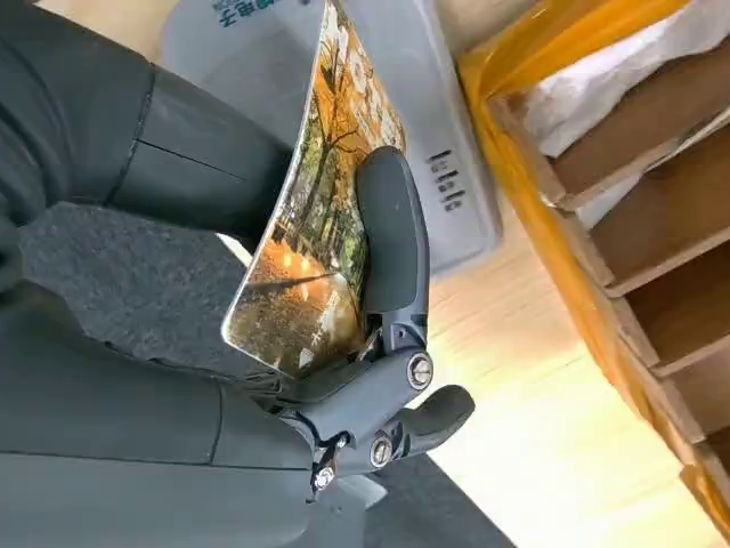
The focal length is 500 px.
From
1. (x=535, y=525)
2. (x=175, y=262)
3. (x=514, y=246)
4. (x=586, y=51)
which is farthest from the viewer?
(x=175, y=262)

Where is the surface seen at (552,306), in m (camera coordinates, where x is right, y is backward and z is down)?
(0.093, -0.244, 0.016)

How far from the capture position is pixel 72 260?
105.1cm

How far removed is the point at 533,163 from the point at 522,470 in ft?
0.774

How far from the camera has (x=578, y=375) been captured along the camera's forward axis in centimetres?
26.7

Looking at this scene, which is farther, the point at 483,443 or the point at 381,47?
the point at 483,443

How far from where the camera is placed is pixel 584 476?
1.008 ft

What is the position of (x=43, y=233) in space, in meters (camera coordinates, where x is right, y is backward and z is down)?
(-0.666, -1.018, -0.084)

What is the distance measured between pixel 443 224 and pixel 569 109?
62mm

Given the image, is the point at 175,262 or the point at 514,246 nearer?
the point at 514,246

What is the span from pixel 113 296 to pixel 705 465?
1.171 metres

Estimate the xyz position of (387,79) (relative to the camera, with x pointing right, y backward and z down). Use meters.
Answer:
(0.007, -0.158, -0.062)

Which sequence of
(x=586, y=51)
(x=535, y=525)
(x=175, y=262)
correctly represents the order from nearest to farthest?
(x=586, y=51) → (x=535, y=525) → (x=175, y=262)

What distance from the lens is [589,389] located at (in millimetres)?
273

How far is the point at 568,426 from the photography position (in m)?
0.285

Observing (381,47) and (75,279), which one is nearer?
(381,47)

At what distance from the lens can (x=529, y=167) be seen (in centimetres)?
12.8

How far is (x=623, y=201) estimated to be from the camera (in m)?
0.150

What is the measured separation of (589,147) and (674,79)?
0.098ft

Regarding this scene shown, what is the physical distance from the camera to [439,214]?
0.182 m

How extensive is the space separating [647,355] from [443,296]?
112 mm

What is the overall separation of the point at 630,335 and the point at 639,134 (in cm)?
5.3

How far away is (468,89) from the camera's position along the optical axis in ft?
0.527
